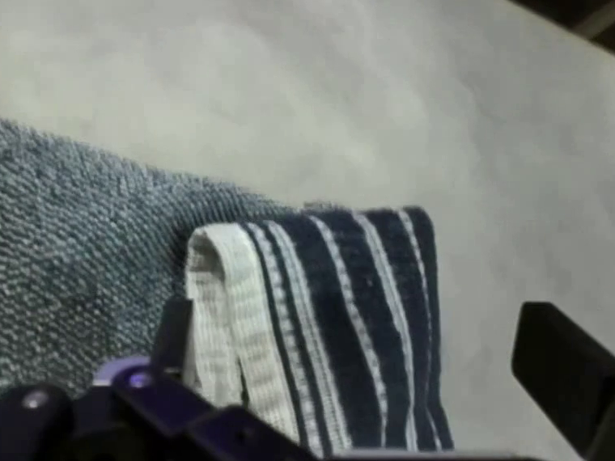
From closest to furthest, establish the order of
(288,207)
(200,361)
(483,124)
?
(200,361), (288,207), (483,124)

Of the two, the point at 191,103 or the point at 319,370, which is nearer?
the point at 319,370

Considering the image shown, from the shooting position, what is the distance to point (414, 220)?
25.0cm

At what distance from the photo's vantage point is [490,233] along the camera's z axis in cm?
37.6

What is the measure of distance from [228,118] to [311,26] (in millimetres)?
103

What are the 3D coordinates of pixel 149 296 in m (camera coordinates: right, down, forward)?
(-0.057, 0.024, 0.209)

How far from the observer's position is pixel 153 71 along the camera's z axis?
0.282 m

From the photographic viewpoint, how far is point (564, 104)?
500 millimetres

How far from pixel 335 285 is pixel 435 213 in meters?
0.156

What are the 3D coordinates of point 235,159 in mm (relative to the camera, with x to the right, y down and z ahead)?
(-35, -34, 288)

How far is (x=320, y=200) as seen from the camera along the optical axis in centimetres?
30.9

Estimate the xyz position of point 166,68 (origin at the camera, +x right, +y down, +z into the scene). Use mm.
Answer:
(-69, -79, 288)

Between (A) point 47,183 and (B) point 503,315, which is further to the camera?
(B) point 503,315

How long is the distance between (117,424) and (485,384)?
0.824 ft

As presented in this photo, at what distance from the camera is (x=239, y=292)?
20.2cm

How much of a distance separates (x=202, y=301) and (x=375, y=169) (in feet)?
0.535

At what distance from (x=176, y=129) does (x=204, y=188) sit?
49 millimetres

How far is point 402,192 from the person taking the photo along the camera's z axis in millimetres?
347

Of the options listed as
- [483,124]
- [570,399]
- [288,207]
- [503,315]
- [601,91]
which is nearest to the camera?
[570,399]

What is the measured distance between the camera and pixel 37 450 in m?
0.089

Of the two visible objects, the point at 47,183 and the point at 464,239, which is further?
the point at 464,239

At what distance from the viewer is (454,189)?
375 millimetres

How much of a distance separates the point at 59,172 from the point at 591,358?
0.571 feet
